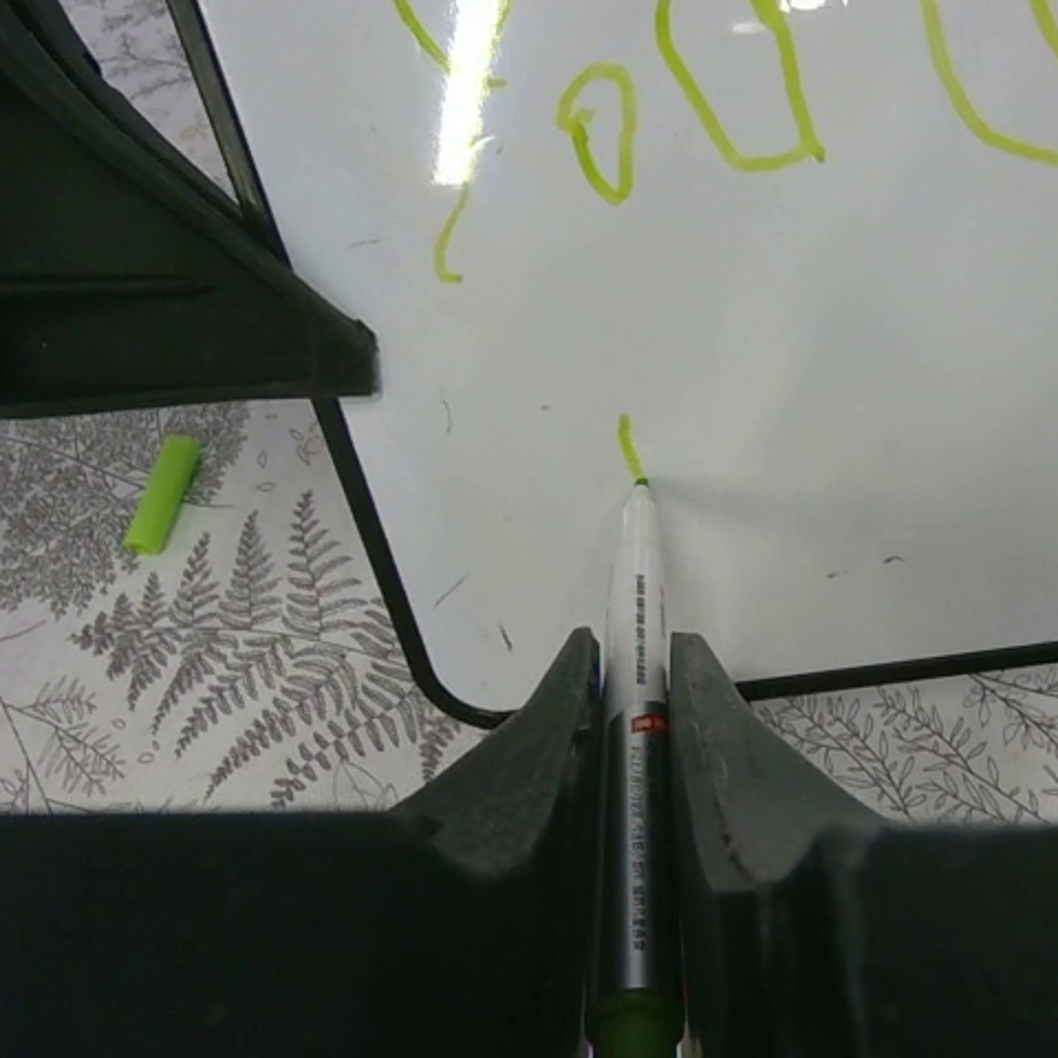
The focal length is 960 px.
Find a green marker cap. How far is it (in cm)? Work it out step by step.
Location: (173, 472)
Edge pixels: (139, 554), (186, 438)
Size in the image = √((186 - 139)² + (554 - 438)²) = 125 px
Physical size ≈ 4.4 cm
Distance from the camera = focal length × physical size / size in the image = 960 × 4.4 / 125 = 33.8 cm
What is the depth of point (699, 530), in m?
0.22
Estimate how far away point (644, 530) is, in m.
0.19
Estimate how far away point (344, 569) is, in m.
0.30
